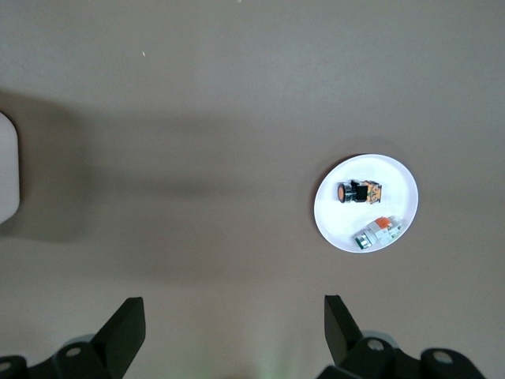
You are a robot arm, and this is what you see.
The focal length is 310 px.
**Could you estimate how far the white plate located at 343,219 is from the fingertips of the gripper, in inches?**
17.0 inches

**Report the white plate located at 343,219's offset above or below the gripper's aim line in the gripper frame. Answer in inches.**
down: 1.5 inches

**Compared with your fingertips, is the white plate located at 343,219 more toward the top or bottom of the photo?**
top

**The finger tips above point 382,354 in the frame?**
yes

